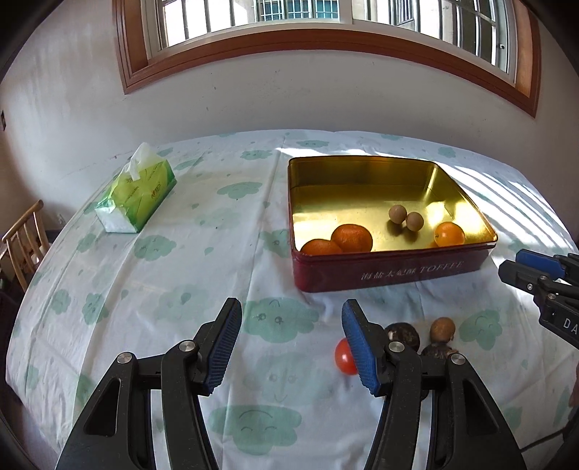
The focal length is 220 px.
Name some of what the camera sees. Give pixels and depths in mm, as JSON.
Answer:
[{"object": "green tissue pack", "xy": [136, 197], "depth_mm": 267}, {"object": "counter", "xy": [163, 289], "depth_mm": 211}, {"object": "small orange", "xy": [449, 234], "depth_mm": 208}, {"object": "small tan fruit", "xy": [442, 328], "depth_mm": 145}]

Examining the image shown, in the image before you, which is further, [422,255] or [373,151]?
[373,151]

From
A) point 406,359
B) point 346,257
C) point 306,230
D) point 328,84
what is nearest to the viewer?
point 406,359

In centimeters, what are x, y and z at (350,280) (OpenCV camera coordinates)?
(5.2, 3.2, 19.1)

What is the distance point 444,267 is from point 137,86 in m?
0.942

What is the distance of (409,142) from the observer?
1.463 ft

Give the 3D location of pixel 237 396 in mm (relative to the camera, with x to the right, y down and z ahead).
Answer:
(-42, 118, 140)

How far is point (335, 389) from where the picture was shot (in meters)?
0.142

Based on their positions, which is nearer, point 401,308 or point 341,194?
point 401,308

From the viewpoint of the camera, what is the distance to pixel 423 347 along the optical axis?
155mm

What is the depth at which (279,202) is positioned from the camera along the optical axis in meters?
0.298

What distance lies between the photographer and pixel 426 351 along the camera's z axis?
136mm

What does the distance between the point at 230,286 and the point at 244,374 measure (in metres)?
0.088

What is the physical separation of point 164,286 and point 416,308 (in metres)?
0.260

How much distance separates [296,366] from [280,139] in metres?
0.450

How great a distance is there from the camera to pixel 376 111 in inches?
21.04

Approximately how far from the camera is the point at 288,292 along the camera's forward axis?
20.4cm

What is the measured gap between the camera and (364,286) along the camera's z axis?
0.200m
